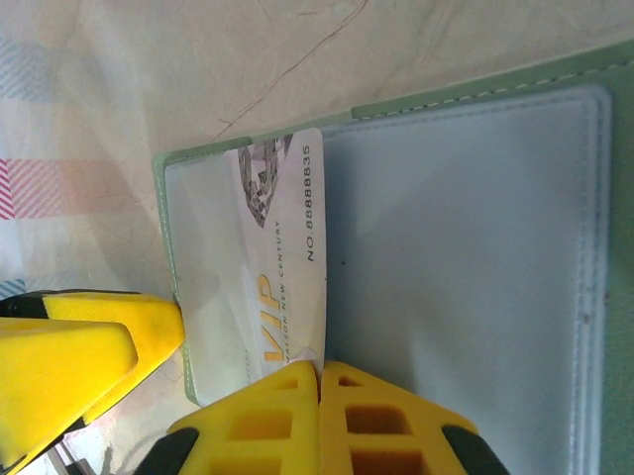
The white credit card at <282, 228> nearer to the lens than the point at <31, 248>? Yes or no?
Yes

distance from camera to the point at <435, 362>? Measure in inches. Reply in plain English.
Seen from the camera, the point at <435, 362> lies at a depth of 3.2 inches.

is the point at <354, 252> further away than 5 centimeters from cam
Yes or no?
Yes

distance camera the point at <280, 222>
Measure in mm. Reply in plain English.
In camera coordinates, the point at <280, 222> has a depth of 95 millimeters.

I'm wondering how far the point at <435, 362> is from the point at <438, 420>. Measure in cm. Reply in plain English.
The real-world distance between the point at <438, 420> and the point at <435, 362> is approximately 1.9 centimeters.

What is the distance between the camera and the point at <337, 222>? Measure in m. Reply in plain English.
From the viewpoint of this photo, the point at <337, 222> is 0.096 meters away.

